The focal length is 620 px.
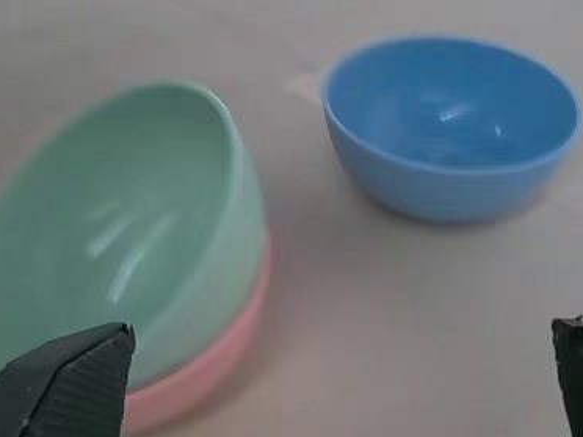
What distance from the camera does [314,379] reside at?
26.0 centimetres

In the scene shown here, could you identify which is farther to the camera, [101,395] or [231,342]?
[231,342]

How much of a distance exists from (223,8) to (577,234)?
1.126 feet

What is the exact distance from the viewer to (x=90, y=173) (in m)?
0.27

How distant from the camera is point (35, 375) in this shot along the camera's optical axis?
74 millimetres

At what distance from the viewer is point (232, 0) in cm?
53.9

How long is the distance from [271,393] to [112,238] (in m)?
0.10

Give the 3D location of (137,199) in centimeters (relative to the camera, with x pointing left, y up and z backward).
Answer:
(6.7, 0.8, -27.1)

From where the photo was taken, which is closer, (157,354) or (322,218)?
(157,354)

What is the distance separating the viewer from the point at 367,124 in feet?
1.17

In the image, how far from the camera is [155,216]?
27.1 centimetres

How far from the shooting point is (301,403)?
25.2cm

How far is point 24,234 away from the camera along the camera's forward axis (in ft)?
0.84

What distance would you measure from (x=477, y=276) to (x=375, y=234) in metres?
0.06

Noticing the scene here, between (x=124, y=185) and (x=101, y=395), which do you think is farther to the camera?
(x=124, y=185)

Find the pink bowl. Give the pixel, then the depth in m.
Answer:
(185, 368), 0.208 m

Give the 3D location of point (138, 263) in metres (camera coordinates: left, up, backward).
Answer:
(0.067, -0.020, -0.269)

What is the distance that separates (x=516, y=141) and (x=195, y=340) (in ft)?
0.75
